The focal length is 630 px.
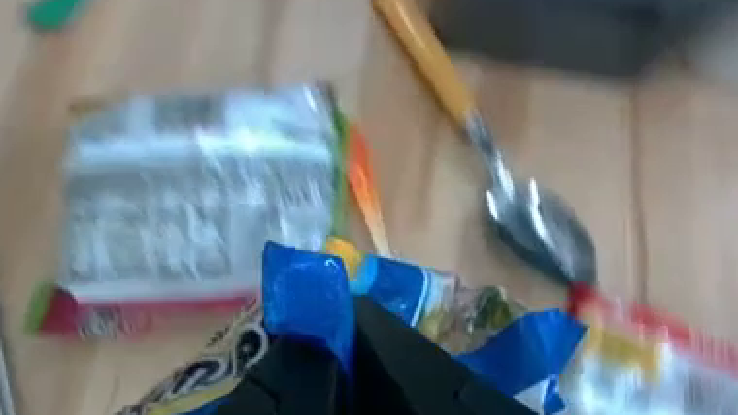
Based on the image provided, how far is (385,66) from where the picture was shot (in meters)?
0.330

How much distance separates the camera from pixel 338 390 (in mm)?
74

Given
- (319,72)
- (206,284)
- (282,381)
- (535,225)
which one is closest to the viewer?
(282,381)

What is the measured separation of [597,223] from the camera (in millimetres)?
316

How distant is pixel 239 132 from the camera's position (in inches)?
9.76

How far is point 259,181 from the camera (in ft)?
0.808

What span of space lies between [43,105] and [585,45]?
0.860 ft

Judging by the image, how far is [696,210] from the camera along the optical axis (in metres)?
0.327

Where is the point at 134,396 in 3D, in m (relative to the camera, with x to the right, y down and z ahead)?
(-0.097, 0.078, 0.250)

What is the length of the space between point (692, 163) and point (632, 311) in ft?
0.362

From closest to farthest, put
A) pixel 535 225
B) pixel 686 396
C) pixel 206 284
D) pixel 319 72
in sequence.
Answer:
pixel 206 284
pixel 686 396
pixel 535 225
pixel 319 72

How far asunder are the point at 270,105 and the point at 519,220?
0.123 m

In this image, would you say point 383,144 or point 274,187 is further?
point 383,144

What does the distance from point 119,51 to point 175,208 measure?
12.3cm

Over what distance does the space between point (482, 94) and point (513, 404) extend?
10.90 inches

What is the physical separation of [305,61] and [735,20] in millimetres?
204

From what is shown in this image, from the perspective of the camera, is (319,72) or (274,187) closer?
(274,187)

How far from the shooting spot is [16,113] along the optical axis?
28.7 centimetres

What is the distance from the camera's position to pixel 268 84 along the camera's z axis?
31.5 cm

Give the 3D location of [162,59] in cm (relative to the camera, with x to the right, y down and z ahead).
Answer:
(-10.5, -7.5, 31.1)

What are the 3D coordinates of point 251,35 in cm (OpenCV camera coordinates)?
(-6.1, -8.9, 32.4)

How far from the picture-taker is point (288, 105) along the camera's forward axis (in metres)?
0.267

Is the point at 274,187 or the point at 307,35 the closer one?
the point at 274,187
